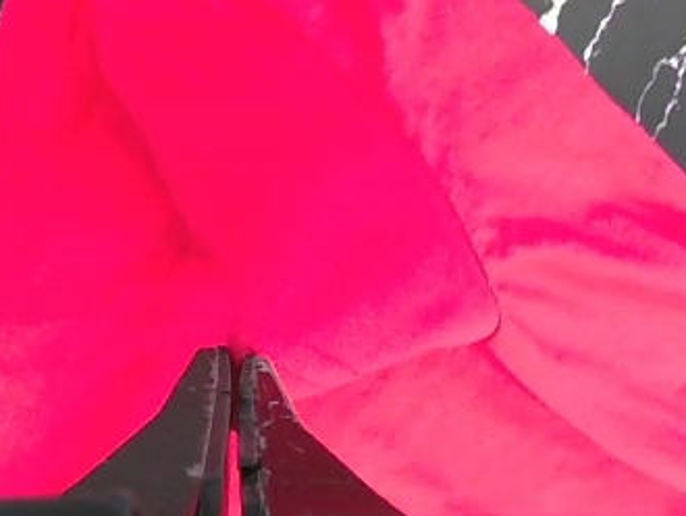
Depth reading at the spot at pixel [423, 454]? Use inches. 13.4in
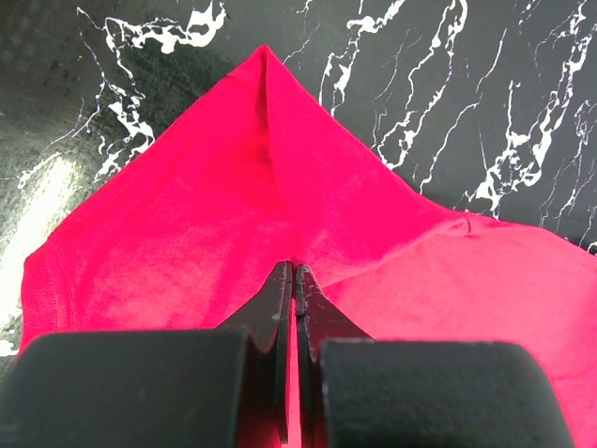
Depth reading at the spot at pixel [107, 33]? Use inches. 7.5in
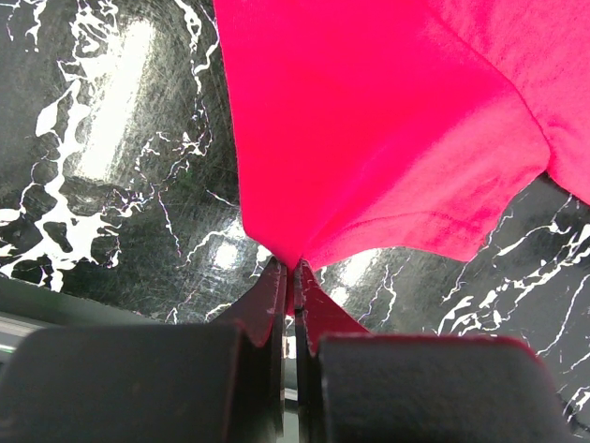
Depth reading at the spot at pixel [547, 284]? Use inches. 9.8in
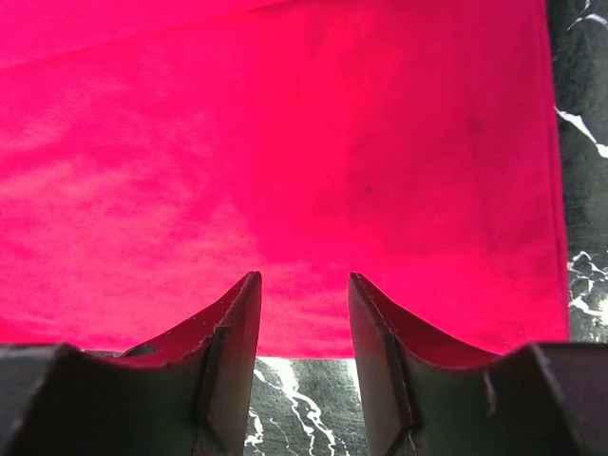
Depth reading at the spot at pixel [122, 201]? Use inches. 7.3in
